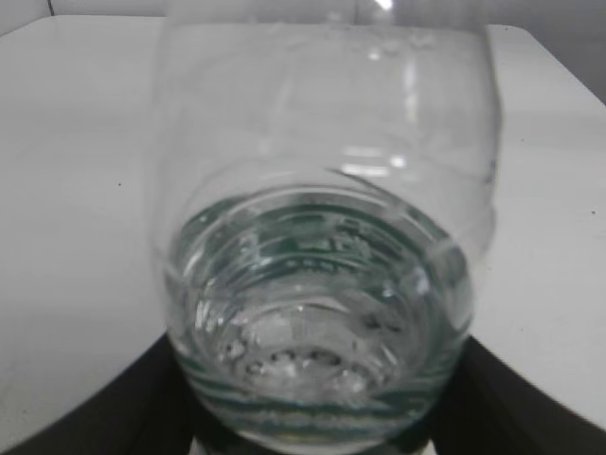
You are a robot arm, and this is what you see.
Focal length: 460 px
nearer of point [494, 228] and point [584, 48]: point [494, 228]
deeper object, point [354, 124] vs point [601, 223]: point [354, 124]
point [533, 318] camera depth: 19.5cm
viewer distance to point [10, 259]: 22.8cm
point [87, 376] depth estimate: 17.4cm
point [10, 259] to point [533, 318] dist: 24.0cm
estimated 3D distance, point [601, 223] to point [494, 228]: 5.7cm
